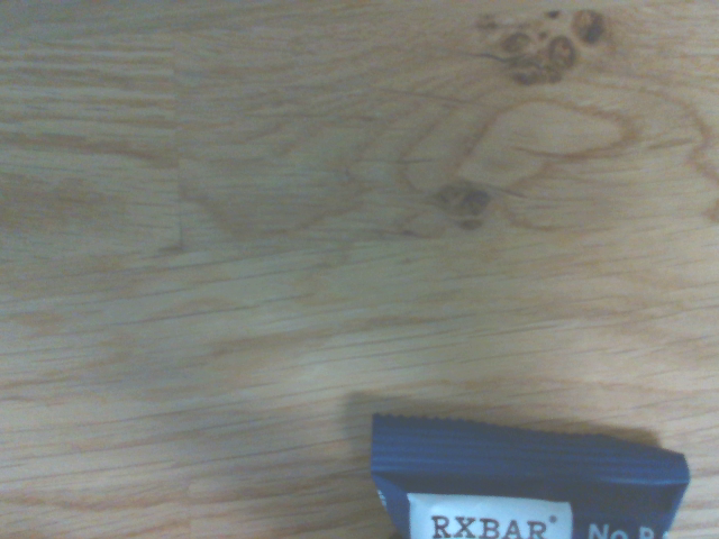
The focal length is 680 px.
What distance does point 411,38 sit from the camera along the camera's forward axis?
0.521 ft

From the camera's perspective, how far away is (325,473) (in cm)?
15.1

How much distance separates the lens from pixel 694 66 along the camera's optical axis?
0.158 metres

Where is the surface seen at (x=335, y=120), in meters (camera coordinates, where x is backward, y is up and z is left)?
(-0.157, 0.033, 0.006)

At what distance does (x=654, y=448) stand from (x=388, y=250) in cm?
7.0

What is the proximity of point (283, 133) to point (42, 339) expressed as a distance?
71 mm

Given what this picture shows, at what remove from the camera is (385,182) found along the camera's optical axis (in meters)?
0.156

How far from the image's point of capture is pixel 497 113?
15.7cm

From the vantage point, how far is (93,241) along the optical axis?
0.508ft

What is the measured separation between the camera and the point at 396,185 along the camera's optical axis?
0.156 m

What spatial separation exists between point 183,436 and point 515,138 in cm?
10.0

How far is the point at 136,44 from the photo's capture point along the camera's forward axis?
0.519ft

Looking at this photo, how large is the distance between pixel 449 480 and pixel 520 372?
0.030 m

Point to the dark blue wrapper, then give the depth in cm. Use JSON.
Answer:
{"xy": [528, 483], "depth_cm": 13.7}

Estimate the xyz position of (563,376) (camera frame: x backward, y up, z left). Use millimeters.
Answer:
(-153, -25, -45)
